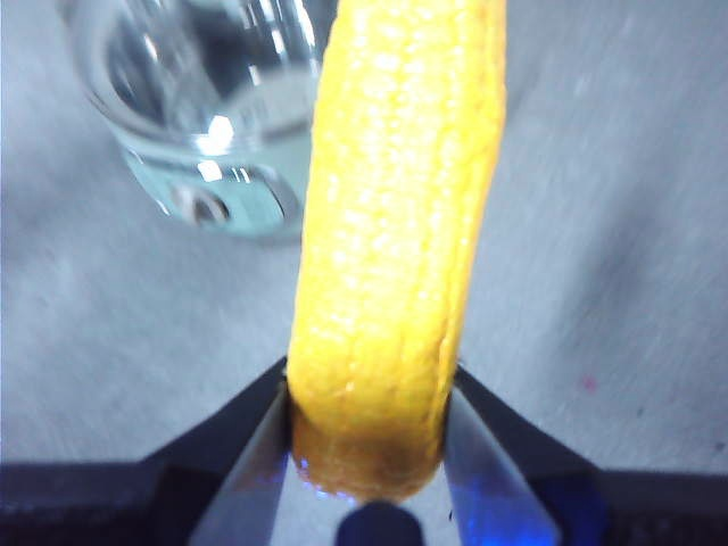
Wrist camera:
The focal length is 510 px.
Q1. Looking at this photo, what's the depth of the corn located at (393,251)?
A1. That's 12.4 cm.

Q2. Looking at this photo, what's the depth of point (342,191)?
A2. That's 12.4 cm.

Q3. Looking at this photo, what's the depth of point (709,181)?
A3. That's 41.5 cm.

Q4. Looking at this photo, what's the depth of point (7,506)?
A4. That's 6.1 cm.

